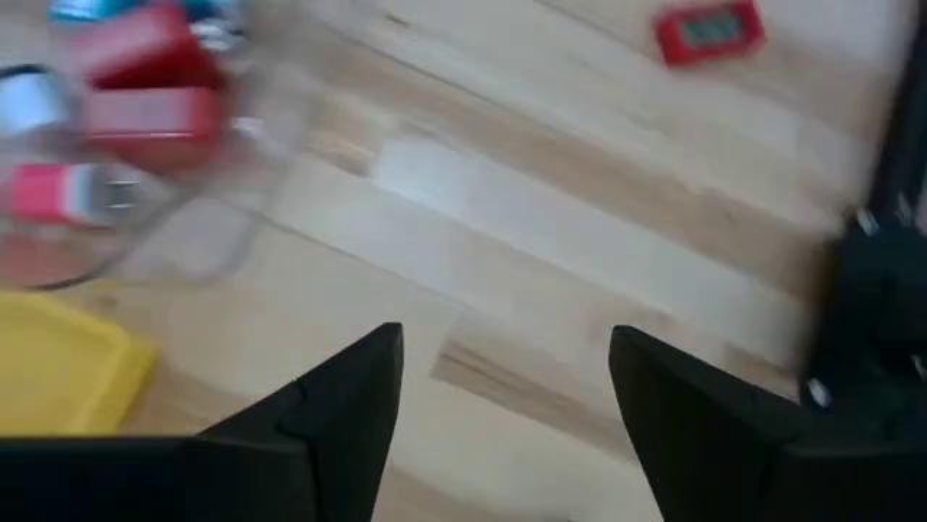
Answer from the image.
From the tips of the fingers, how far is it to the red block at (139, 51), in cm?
23.9 cm
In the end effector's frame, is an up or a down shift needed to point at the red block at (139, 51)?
up
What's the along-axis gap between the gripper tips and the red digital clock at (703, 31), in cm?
24.0 cm
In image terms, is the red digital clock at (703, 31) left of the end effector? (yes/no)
no
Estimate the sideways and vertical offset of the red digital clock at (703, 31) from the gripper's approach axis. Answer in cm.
14.4 cm right and 9.1 cm up
